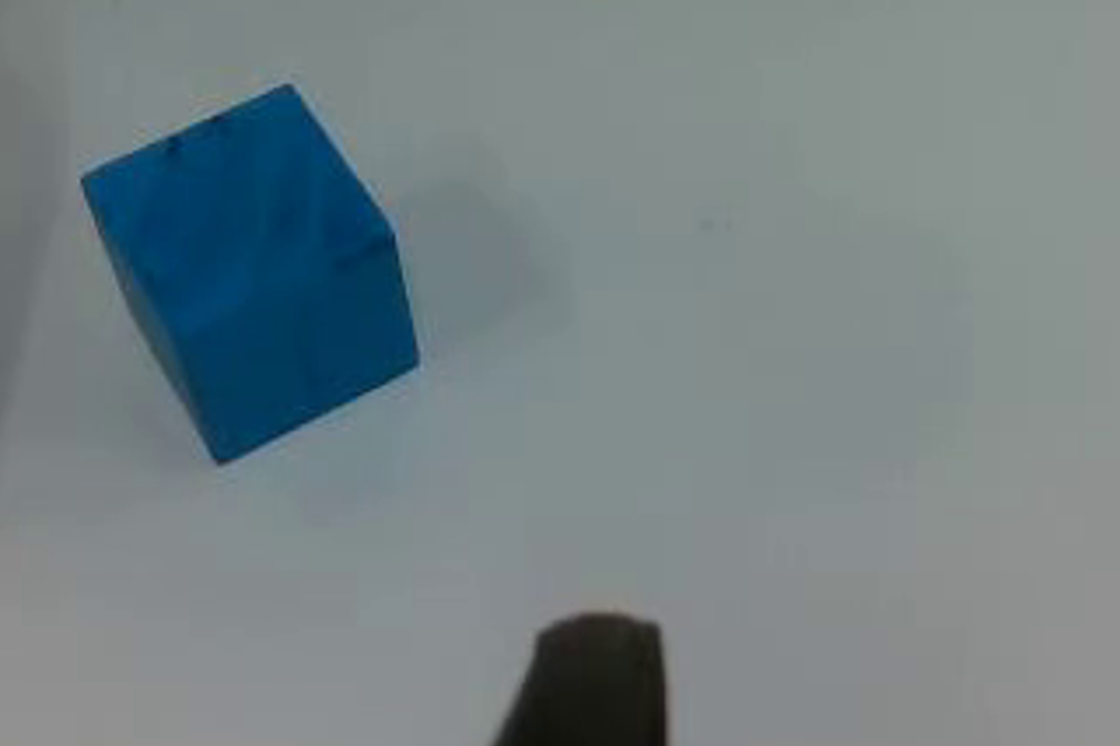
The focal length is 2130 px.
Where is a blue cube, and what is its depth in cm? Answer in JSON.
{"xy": [257, 274], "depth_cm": 42.3}
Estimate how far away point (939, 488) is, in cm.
44.3
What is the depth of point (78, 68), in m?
0.53
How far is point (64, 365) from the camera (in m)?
0.47
